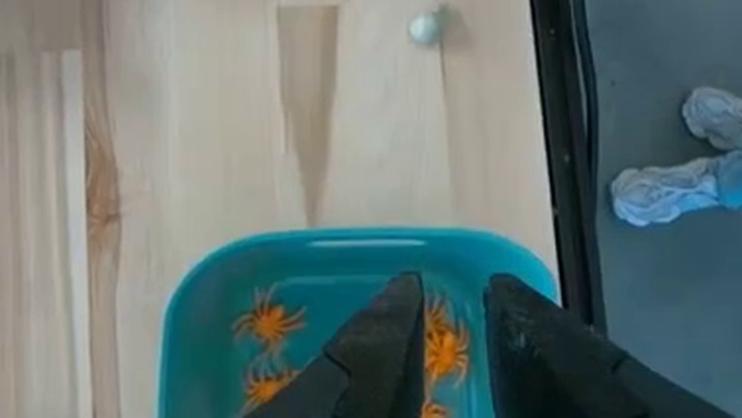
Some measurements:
To come in line with the gripper, the orange spider at 265,320 has to travel across the image to the right.
Direction to move the gripper sideways, toward the teal tray at 313,271: left.
